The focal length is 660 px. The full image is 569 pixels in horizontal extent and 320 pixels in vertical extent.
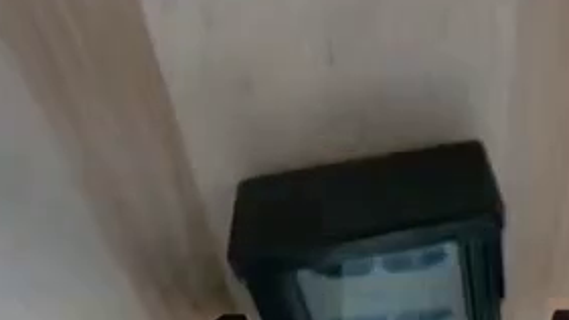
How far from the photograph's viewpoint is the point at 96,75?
0.094 metres

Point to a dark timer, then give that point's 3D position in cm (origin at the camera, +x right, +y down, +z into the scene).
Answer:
(385, 310), at (1.5, 2.2, 9.5)

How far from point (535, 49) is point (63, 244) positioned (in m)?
0.079

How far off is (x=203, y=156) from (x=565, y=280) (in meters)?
0.066

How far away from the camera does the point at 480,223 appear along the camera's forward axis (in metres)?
0.084

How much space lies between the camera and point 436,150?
0.313 feet

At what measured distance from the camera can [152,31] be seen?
0.090 m

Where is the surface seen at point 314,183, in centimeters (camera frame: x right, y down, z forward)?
(0.5, 0.4, 9.7)

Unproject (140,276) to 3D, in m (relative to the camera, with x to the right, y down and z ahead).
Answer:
(-0.024, 0.020, 0.115)

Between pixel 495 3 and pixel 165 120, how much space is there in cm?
4.8

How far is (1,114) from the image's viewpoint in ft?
0.322

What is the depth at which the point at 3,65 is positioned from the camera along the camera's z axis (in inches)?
3.70

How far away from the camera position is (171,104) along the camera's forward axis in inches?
3.78

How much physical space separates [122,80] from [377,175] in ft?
0.124

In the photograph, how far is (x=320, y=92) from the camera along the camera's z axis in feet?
0.308
